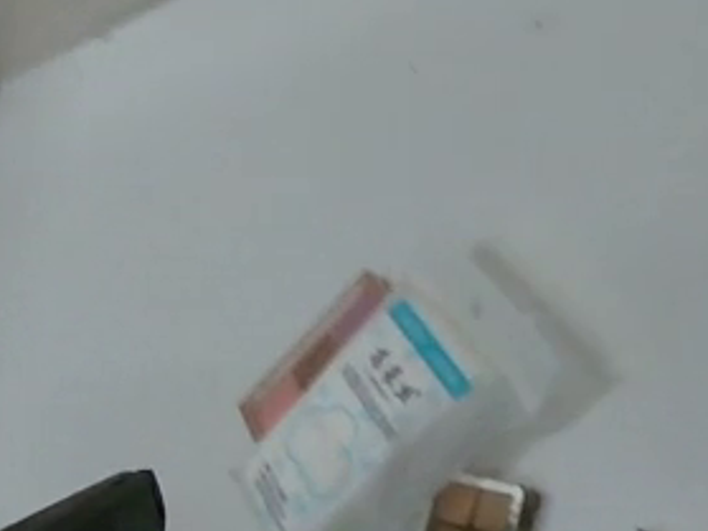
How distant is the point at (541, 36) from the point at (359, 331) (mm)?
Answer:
about 175 mm
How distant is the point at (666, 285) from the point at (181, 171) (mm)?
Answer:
about 378 mm
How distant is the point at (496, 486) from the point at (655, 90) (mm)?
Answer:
about 193 mm
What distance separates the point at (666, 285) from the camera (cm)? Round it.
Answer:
about 40 cm
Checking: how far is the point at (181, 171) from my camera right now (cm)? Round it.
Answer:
about 69 cm
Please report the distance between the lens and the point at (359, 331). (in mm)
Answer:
about 502 mm
